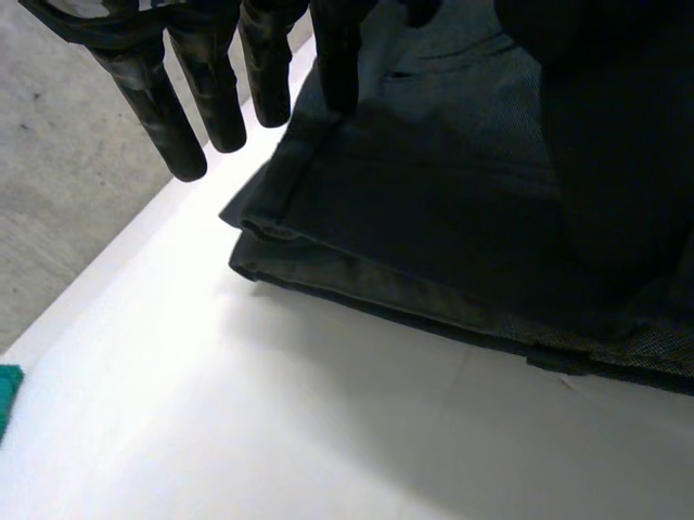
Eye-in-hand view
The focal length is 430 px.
nearest to cam (the surface at (x=228, y=479)|the surface at (x=197, y=334)): The surface at (x=228, y=479).
the surface at (x=14, y=263) depth estimate: 48 cm.
the surface at (x=89, y=488) range from camera: 18 cm.
lens-to-surface at (x=151, y=293) distance: 30 cm.
camera range to the surface at (x=33, y=42): 48 cm.
